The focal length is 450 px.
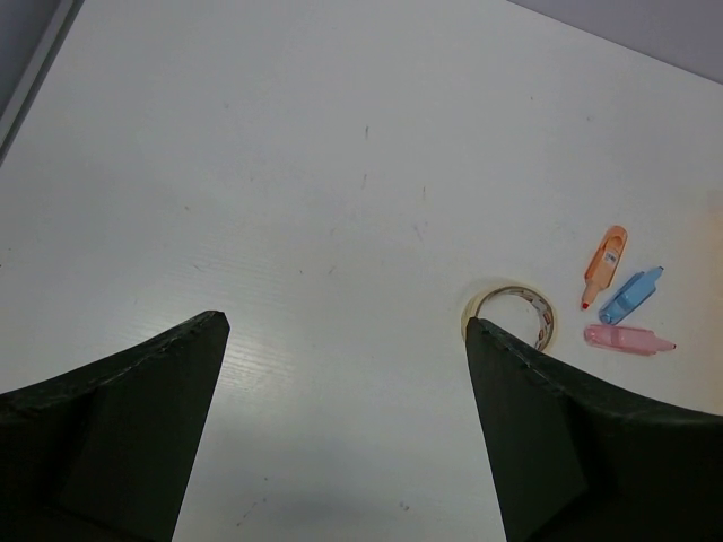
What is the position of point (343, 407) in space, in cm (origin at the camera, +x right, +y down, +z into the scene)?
(-1.5, 11.4, 38.1)

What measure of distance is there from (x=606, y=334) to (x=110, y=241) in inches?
19.01

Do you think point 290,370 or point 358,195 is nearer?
point 290,370

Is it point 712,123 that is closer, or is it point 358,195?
point 358,195

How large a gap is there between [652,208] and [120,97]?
59.8 cm

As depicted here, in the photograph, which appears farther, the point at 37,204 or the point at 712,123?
the point at 712,123

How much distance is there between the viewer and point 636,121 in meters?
0.570

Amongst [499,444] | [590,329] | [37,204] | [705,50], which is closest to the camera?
[499,444]

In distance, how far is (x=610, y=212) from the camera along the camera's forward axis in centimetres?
51.7

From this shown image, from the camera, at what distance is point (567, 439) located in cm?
7.6

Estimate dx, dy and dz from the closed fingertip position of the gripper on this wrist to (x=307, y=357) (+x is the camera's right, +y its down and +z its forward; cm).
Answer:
(-4.0, 5.5, 23.5)

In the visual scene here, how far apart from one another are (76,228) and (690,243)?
2.171 ft

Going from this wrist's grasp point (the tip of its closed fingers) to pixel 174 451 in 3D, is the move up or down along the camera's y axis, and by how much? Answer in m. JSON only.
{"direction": "down", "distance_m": 0.028}

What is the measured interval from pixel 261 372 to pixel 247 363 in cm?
1.4

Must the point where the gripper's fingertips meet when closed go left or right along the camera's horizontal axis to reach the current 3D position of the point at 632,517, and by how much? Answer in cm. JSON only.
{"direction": "right", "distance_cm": 4.5}

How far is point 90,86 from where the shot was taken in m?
0.402

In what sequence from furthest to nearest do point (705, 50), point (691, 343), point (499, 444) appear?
point (705, 50)
point (691, 343)
point (499, 444)

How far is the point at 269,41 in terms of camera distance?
1.517 ft

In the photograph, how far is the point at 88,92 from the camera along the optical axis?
40.0 centimetres

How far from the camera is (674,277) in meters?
0.515

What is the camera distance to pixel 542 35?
0.569m

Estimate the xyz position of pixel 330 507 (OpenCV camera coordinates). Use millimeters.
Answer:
(-25, 189, 358)

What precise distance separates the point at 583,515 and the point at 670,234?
0.576m

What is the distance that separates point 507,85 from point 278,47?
27.1 cm

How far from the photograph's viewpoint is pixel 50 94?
39.1cm

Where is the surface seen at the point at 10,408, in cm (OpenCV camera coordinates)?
(-5.5, 2.1, 6.8)

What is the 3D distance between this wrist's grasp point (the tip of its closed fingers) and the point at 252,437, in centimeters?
25.1
